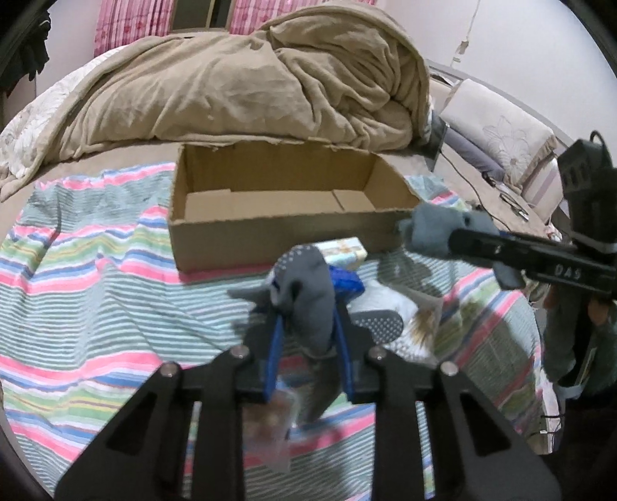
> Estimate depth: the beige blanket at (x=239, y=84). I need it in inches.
Roughly 14.4 in.
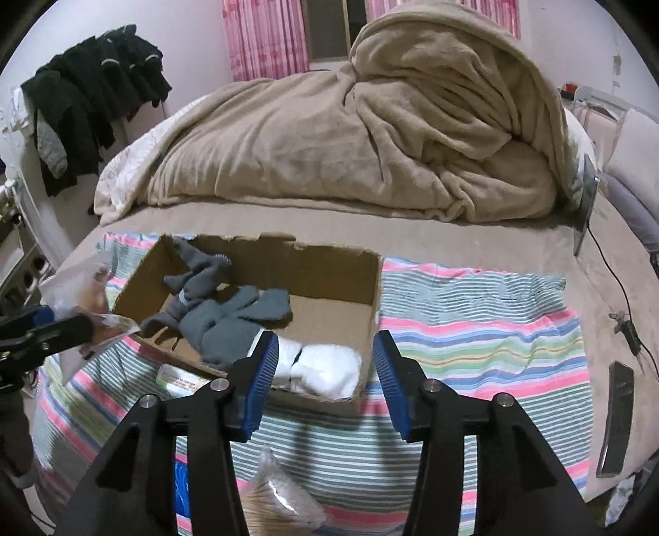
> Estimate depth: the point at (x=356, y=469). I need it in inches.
Roughly 5.8 in.
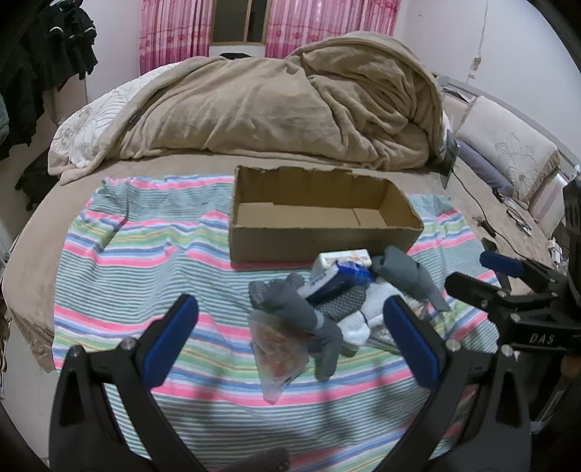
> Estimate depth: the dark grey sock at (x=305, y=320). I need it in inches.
Roughly 7.4 in.
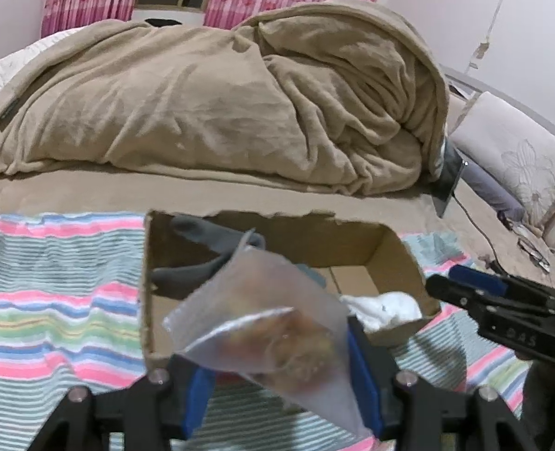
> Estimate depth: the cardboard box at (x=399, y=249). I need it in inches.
Roughly 11.6 in.
